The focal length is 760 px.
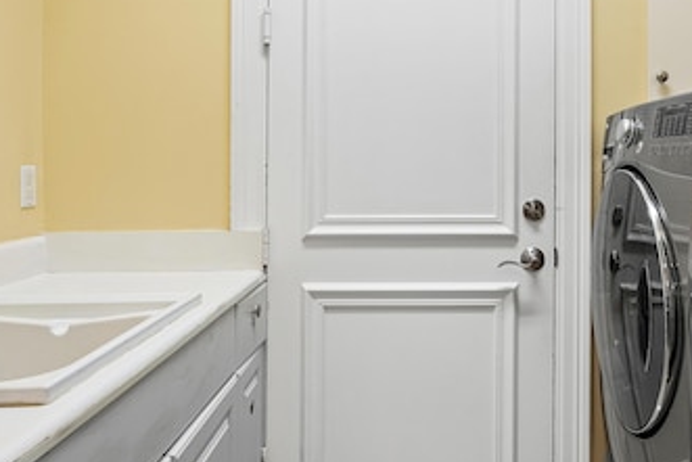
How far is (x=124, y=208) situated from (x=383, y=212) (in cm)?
71

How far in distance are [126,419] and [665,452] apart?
869 mm

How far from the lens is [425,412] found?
2.12 meters

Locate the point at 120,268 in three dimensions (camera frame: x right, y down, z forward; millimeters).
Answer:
(-605, 95, 2147)

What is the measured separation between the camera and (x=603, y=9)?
195 centimetres

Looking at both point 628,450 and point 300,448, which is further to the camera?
point 300,448

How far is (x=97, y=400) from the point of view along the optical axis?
1.04m

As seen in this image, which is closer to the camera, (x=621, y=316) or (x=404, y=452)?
(x=621, y=316)

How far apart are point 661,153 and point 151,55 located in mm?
1399

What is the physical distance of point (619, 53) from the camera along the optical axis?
6.41 ft

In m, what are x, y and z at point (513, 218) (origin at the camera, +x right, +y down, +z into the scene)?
(0.46, -0.03, 2.04)

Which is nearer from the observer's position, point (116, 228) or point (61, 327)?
point (61, 327)

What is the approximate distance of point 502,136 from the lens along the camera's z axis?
202 centimetres

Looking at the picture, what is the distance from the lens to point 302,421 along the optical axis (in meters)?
2.15

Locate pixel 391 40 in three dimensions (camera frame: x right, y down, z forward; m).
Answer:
(0.13, -0.52, 2.02)

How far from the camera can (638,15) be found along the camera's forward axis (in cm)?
194

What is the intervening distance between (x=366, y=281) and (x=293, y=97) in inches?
21.4

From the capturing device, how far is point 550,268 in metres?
2.05

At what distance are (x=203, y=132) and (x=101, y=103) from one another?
0.96 ft

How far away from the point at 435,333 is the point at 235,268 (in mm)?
575

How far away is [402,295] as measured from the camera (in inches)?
82.4
